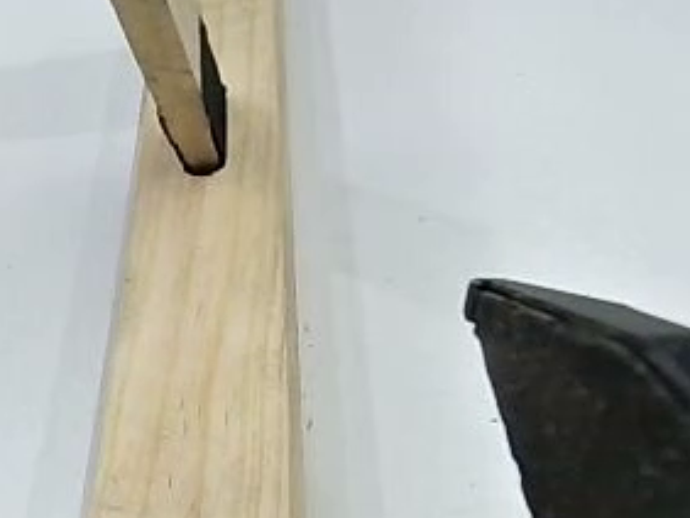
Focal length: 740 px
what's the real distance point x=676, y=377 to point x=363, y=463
9.0 cm
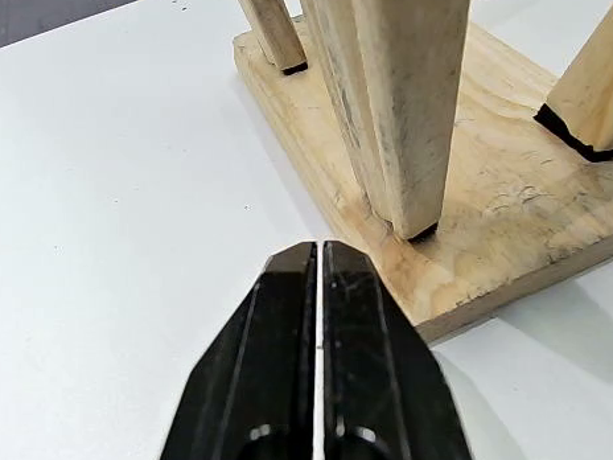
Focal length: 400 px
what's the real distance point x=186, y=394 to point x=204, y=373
0.5 cm
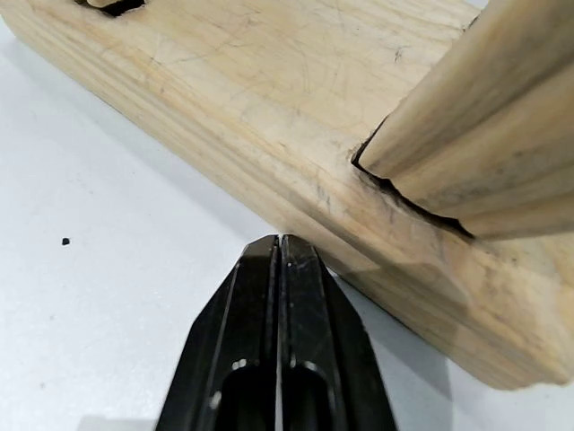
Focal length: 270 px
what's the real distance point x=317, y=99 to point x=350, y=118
1.4 cm
